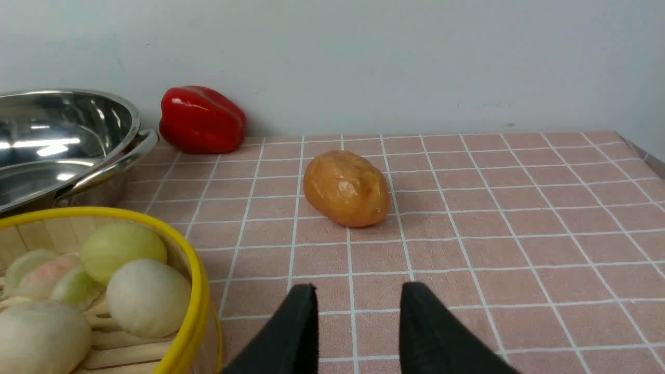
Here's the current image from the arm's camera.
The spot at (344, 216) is 2.4 centimetres above the counter.
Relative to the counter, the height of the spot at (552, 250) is 0.0 centimetres.
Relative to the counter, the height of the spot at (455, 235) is 0.0 centimetres.
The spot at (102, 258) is 5.4 centimetres above the counter.
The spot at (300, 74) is 7.4 centimetres above the counter.
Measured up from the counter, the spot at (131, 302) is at 5.3 centimetres.
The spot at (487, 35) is 11.4 centimetres above the counter.
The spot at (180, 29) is 12.8 centimetres above the counter.
